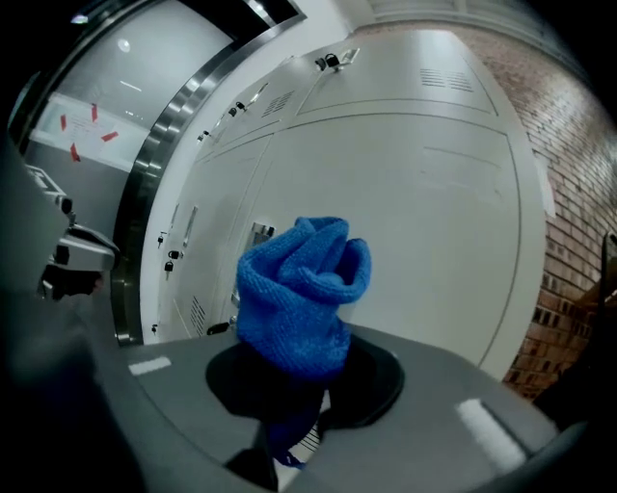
### Jaw opening for the blue cloth seen at column 294, row 279?
Approximately 5.4 cm.

